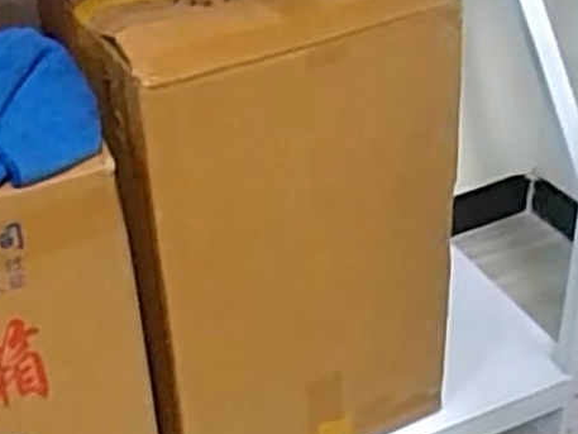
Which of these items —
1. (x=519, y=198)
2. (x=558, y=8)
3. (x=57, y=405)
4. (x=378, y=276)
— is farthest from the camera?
(x=519, y=198)

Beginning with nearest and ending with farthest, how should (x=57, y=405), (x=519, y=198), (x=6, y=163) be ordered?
(x=6, y=163) < (x=57, y=405) < (x=519, y=198)

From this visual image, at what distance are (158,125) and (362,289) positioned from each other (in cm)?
29.0

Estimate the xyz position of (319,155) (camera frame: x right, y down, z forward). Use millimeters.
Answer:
(27, -56, 884)

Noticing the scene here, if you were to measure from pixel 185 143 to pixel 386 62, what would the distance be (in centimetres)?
18.8

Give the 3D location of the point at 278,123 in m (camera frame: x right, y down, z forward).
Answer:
(-0.009, -0.080, 0.843)

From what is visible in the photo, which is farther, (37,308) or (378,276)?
(378,276)

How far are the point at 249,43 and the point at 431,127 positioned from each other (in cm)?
20.4

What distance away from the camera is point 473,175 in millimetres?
1643

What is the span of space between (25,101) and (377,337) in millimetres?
438

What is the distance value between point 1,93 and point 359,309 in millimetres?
415

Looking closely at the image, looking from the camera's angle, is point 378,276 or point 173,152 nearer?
point 173,152

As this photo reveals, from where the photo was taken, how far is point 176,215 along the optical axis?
2.801 feet

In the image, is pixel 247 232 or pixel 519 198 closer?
pixel 247 232

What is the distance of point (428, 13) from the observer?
855mm

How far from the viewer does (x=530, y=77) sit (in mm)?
1524

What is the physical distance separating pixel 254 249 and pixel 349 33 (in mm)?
216

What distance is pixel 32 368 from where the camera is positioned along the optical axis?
854 millimetres

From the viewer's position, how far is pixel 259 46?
0.81m

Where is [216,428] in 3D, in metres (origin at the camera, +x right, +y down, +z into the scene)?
(-0.072, 0.210, 1.003)

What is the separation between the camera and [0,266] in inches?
31.07

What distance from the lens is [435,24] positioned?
85.6 centimetres

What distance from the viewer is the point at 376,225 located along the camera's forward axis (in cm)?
95.3
